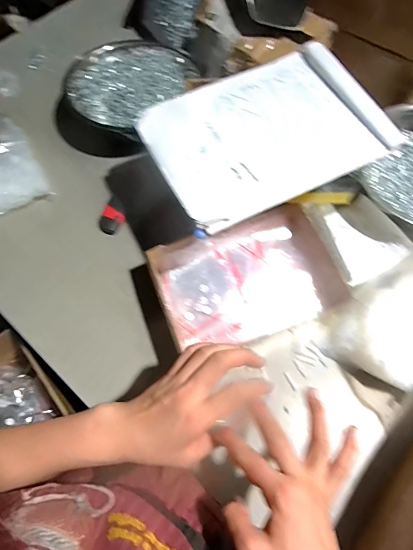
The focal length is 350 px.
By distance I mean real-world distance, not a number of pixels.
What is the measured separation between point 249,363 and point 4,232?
1.656 ft

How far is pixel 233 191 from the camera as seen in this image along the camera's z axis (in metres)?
0.444

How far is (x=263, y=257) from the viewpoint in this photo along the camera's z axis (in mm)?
552

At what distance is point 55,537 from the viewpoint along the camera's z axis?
0.856 ft

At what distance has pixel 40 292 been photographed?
0.598 meters

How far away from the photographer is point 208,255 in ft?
1.828

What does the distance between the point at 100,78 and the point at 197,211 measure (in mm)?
443

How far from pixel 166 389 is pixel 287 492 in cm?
14.1

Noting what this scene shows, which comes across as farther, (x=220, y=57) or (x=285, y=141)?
(x=220, y=57)

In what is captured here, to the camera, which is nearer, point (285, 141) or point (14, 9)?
point (285, 141)

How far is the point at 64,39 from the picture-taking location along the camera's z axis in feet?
2.687

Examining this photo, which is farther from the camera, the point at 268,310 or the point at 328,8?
the point at 328,8

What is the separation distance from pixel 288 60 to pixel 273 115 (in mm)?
102

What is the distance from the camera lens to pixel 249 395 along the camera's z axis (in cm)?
33.9

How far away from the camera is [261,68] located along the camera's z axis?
1.721ft

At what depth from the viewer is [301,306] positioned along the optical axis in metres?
0.524

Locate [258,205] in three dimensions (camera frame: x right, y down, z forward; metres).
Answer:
(0.065, -0.085, 0.437)

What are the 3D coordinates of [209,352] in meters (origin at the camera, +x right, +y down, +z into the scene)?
(0.003, 0.079, 0.360)

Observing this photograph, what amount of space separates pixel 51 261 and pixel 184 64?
46.2cm

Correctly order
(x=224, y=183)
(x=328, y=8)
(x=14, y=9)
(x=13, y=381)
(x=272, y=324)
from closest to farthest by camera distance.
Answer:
(x=224, y=183) → (x=272, y=324) → (x=328, y=8) → (x=13, y=381) → (x=14, y=9)

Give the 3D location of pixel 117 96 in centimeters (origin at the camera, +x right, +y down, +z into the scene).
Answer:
(-16.7, -33.6, 66.8)

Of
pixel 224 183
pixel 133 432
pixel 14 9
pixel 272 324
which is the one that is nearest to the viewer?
pixel 133 432

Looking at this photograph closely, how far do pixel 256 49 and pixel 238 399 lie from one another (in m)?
0.541
